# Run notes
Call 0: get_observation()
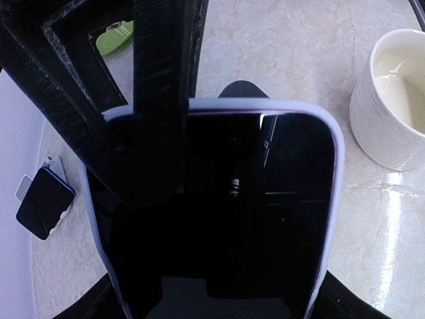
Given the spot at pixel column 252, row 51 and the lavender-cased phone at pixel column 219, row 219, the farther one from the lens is the spot at pixel column 252, row 51.
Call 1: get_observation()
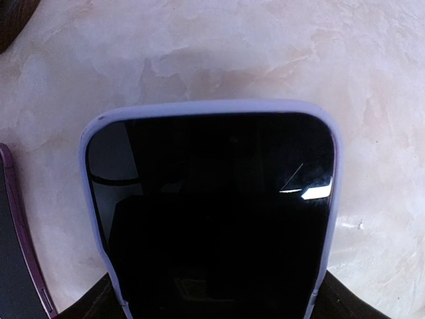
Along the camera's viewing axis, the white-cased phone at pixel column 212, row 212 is 64 mm out.
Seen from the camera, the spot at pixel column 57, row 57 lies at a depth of 97 mm.
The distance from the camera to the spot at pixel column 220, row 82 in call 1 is 99 mm.
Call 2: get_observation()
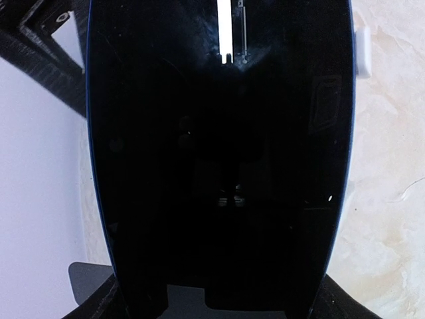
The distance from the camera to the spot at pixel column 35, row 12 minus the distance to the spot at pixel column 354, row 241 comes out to -66 mm.
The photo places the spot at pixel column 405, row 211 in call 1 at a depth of 103 mm.
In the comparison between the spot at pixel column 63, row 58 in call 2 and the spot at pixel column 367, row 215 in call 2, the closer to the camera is the spot at pixel column 63, row 58 in call 2.
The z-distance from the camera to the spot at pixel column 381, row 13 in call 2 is 109 mm.
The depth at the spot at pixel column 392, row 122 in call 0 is 117 mm.
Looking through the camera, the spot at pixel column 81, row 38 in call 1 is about 97 mm away.
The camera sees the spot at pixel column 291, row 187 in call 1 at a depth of 61 mm.
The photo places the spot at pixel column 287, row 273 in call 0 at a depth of 66 mm.
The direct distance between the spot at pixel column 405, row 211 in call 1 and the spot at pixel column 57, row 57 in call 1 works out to 213 mm.
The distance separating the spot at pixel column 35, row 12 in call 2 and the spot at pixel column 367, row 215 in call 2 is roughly 202 mm.
